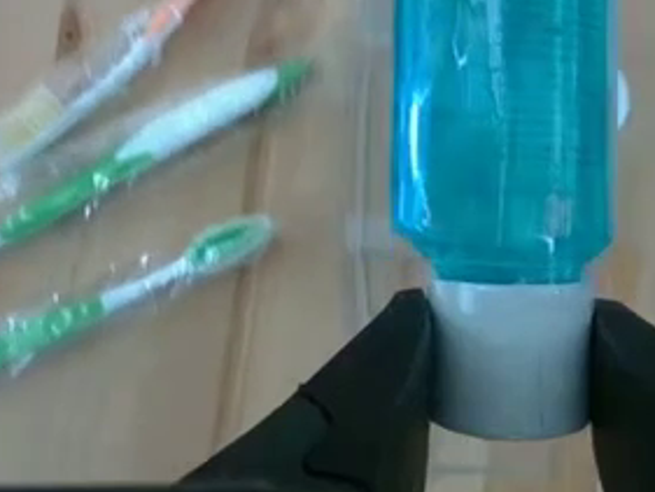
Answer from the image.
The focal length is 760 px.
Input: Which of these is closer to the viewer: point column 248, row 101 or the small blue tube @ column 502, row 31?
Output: The small blue tube @ column 502, row 31 is the nearer one.
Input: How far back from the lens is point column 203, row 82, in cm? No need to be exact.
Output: It's about 27 centimetres away.
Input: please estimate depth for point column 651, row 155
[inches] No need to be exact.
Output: It's about 10 inches away.
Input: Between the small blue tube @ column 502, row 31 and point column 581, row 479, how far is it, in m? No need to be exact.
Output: Approximately 0.23 metres.
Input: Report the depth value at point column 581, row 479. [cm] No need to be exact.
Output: Approximately 28 centimetres.
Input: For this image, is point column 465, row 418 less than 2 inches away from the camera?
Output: Nope.
